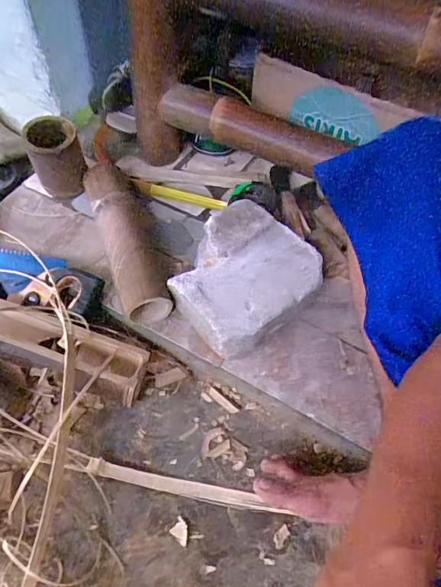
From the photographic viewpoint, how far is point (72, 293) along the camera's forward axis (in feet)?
2.109

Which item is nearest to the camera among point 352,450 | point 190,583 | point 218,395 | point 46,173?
point 190,583

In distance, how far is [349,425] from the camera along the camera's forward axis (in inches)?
22.31

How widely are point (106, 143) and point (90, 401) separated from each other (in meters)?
0.459

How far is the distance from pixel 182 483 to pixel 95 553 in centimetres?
12.4

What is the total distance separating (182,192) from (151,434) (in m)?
0.412

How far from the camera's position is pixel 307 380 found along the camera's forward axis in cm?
60.6

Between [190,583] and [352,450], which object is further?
[352,450]

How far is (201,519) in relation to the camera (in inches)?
20.91

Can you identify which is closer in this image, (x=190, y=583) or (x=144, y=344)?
(x=190, y=583)

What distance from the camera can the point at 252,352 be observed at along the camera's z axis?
0.616 m

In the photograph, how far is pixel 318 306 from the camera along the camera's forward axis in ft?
2.179

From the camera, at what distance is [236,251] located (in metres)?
0.640

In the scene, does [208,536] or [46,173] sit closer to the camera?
[208,536]

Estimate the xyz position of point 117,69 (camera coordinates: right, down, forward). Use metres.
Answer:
(-0.172, -0.372, 0.723)

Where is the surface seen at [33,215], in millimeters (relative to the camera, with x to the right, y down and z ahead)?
(-323, -135, 753)

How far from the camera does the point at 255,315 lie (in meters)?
0.580

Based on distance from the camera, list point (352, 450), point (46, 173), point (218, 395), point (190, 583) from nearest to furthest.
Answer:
point (190, 583) < point (352, 450) < point (218, 395) < point (46, 173)

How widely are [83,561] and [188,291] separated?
1.131 feet

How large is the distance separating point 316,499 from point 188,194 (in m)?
0.523

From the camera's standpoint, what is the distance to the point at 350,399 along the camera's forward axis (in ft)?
1.929

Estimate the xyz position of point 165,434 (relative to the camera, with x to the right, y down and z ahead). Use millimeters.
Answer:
(-75, 192, 590)

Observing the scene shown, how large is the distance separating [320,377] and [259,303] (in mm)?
138
